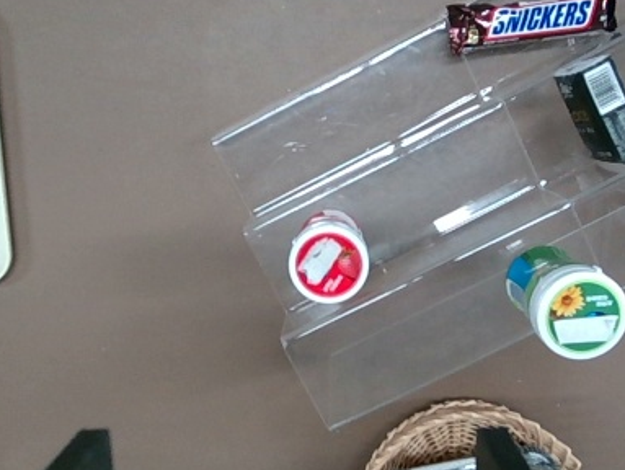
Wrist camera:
### What depth would a depth sensor at the camera report for the spot at 214,452?
A. 24.9 inches B. 17.4 inches
A

### What depth would a depth sensor at the camera report for the spot at 294,0?
A. 21.5 inches B. 37.4 inches
A

### What depth would a depth sensor at the camera report for the spot at 330,74?
A. 21.7 inches B. 11.1 inches C. 5.6 inches D. 2.9 inches
A

### What depth would a depth sensor at the camera report for the spot at 173,133?
A. 22.5 inches B. 47.4 inches
A

### What depth would a depth sensor at the camera report for the spot at 426,348?
A. 21.3 inches B. 9.7 inches C. 14.4 inches D. 31.5 inches
A

### What depth would a depth sensor at the camera report for the spot at 320,13?
A. 21.5 inches B. 41.1 inches C. 11.3 inches D. 5.9 inches
A

